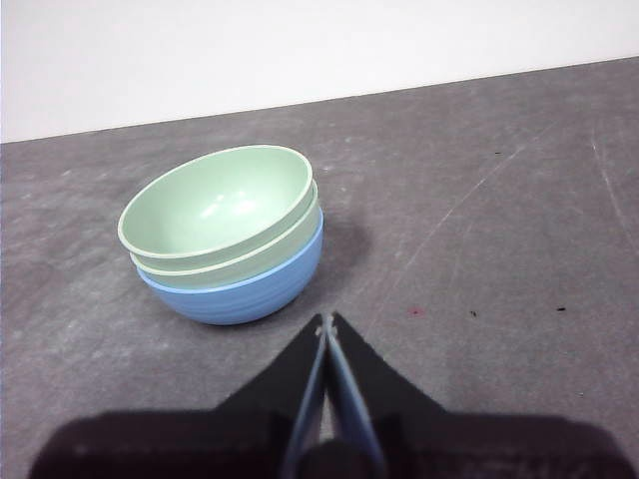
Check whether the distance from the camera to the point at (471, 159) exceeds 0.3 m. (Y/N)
Y
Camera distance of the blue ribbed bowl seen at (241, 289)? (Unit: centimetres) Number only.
28.0
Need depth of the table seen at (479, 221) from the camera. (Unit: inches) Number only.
15.0
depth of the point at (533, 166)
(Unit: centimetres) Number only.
44.3
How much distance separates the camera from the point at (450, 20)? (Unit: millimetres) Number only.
664
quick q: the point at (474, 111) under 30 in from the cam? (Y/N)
Y
